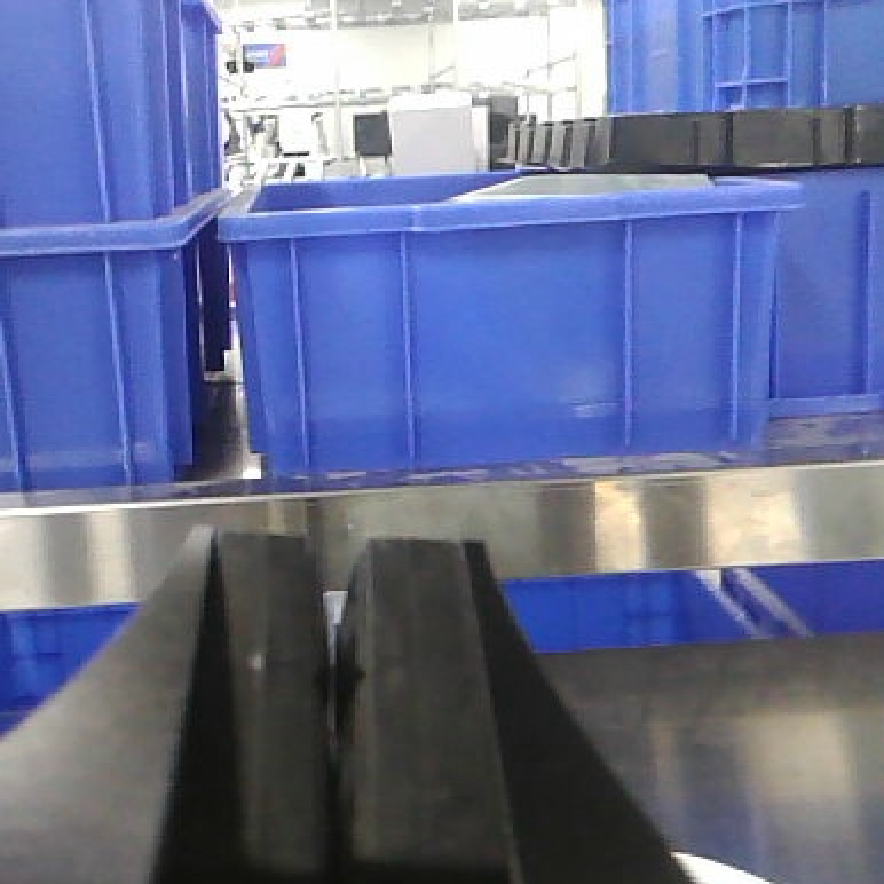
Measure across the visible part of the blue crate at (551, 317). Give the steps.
Physical size: about 32.1 cm
Endpoints: (240, 330), (769, 308)
Size in the image = sqrt((769 - 240)^2 + (330 - 308)^2) = 529 px
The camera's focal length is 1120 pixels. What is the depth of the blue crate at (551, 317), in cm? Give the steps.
Distance from the camera = focal length * physical size / size in the image = 1120 * 32.1 / 529 = 68.0 cm
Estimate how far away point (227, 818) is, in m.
0.079
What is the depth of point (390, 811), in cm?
7.6
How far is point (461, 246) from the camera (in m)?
0.678
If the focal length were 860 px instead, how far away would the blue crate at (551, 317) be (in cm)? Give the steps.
Distance from the camera = focal length * physical size / size in the image = 860 * 32.1 / 529 = 52.2 cm
